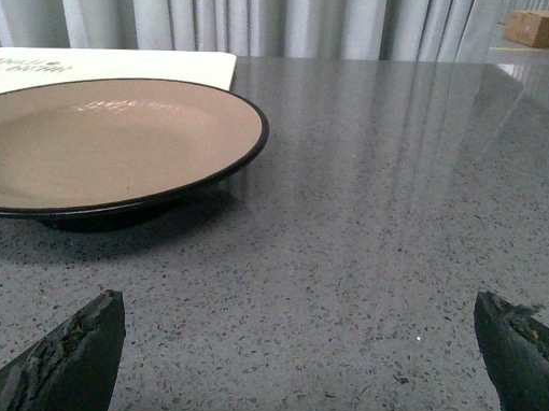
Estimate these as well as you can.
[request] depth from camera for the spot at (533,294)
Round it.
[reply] Approximately 22 centimetres.
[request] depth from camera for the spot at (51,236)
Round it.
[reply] Approximately 25 centimetres.
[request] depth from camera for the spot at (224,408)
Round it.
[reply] Approximately 16 centimetres.
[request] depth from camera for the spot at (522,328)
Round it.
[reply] Approximately 9 centimetres.
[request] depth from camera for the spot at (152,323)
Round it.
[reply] Approximately 19 centimetres.
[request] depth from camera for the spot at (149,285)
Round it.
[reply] Approximately 22 centimetres.
